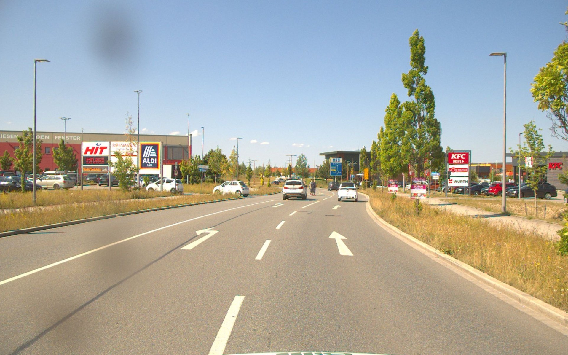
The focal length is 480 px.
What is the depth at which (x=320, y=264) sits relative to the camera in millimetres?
8666

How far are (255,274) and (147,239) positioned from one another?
18.0ft

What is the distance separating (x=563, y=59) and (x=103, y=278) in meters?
7.66

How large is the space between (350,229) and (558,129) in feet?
27.0

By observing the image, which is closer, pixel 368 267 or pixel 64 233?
pixel 368 267

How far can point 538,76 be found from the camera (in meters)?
7.68

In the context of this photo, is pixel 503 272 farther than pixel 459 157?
No

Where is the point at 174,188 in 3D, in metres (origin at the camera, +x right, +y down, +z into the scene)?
(-10.05, 0.98, 44.20)

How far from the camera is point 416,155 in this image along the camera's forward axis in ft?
63.9

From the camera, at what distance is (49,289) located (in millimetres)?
6532

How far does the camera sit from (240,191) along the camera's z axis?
4592 cm

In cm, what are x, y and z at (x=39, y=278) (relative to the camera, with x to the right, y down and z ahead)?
(-373, 147, 735)

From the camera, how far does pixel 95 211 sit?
19928 mm

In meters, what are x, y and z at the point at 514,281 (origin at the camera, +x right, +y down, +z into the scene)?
(3.39, 1.46, 7.03)

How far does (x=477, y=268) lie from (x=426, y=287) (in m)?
1.65

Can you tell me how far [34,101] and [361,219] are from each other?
17.5 m

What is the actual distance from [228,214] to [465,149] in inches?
1316

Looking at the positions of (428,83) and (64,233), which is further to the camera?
(428,83)

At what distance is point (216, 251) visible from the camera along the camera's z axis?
10.1 m

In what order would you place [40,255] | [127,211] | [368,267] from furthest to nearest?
[127,211] > [40,255] > [368,267]

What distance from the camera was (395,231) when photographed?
1523 cm

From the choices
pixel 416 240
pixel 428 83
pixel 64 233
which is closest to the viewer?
pixel 416 240

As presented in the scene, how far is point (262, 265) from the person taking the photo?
858 cm
